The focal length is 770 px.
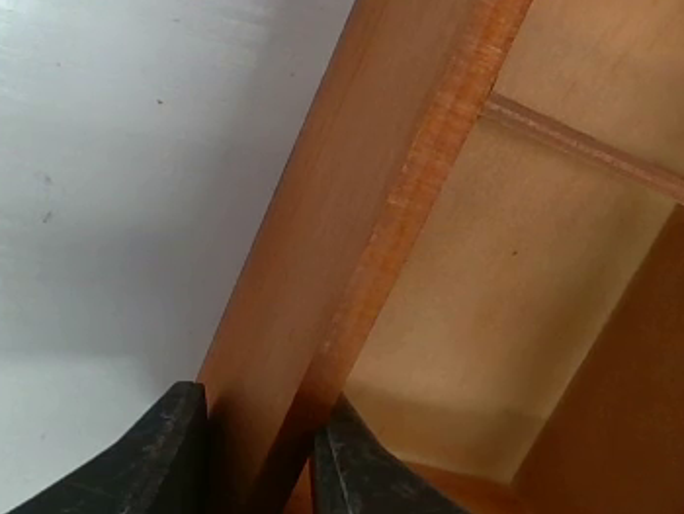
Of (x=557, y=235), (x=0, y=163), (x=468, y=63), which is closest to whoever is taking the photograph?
(x=468, y=63)

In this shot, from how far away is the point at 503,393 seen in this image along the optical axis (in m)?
0.181

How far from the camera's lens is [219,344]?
158 mm

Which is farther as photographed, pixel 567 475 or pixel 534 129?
pixel 567 475

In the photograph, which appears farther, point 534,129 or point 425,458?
point 425,458

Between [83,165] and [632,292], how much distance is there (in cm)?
12.2

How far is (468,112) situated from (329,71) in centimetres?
4.9

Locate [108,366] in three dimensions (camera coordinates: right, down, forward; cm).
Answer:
(-5.0, 2.3, 15.9)

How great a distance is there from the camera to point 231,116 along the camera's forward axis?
149 millimetres

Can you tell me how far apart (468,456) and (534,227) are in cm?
5.8

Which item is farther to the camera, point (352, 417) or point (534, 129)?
point (534, 129)

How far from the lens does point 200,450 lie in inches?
5.22

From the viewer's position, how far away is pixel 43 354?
6.06 inches

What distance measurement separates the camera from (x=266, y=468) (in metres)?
0.119

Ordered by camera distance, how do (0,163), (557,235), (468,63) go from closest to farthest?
(468,63)
(0,163)
(557,235)

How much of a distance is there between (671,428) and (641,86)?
0.070m

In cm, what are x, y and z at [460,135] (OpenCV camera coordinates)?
(1.6, -1.6, 10.8)

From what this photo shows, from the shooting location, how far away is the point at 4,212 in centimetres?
14.2

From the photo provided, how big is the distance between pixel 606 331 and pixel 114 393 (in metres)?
0.113

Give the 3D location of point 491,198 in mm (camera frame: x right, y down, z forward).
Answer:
(31, -12, 162)

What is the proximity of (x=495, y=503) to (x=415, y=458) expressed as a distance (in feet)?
0.074

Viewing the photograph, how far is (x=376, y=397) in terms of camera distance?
172 mm

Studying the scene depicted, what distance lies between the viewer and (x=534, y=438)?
0.188 meters
